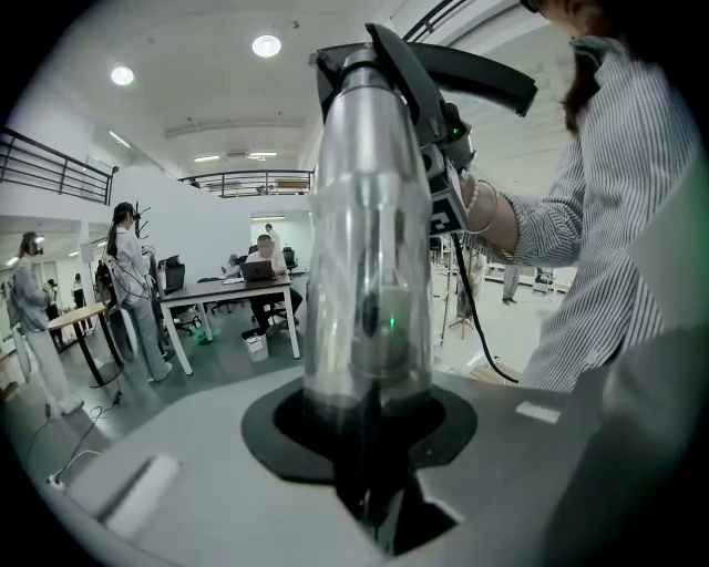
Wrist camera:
### please estimate depth for the surface at (x=413, y=213)
I need it in centimetres. Number only.
5.5

### How far is the surface at (x=264, y=318) from me, looking through this camera? I need it in centimetres. Number only.
179.9

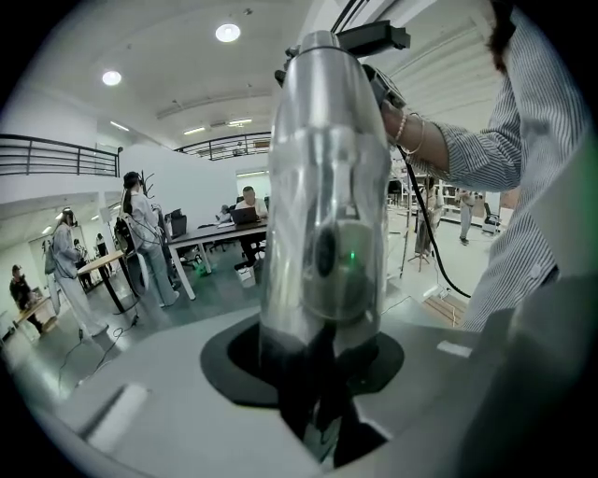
### please estimate depth for the surface at (x=258, y=275)
I need it in centimetres. Number only.
189.7

### How far is the surface at (x=258, y=294) from me, looking through this camera? I need it in centimetres. Number only.
151.3

